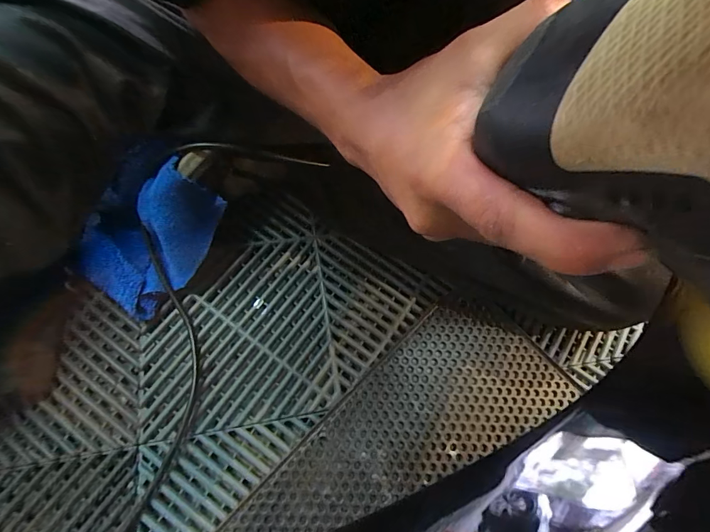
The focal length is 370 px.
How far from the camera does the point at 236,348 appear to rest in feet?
1.317

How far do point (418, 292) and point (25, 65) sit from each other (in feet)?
1.343

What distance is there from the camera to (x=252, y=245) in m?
0.446

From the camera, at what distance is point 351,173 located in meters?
0.434

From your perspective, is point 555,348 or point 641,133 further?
point 555,348

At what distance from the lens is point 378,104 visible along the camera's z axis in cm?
19.6

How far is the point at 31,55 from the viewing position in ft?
0.929

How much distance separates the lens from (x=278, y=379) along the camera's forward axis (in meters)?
0.394

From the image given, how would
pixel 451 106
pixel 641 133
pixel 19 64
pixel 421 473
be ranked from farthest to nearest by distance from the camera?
pixel 421 473 > pixel 19 64 > pixel 451 106 > pixel 641 133

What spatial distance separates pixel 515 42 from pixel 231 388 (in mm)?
374

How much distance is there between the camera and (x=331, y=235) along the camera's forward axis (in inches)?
18.09

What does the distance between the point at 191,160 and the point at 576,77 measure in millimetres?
339

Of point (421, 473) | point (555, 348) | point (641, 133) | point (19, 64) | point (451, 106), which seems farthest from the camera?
point (555, 348)

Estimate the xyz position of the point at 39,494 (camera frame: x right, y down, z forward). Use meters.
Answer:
(-0.289, 0.209, 0.341)

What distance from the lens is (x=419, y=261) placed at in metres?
0.432

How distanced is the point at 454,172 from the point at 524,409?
0.345 m

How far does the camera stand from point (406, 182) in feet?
0.577

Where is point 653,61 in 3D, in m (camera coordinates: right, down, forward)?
(0.065, -0.045, 0.081)

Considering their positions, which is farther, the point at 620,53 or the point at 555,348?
the point at 555,348

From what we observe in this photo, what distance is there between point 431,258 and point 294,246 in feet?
0.538

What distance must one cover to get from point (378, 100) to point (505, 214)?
0.103 meters

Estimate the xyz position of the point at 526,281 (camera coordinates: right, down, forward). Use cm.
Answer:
(17.4, 1.6, 37.8)
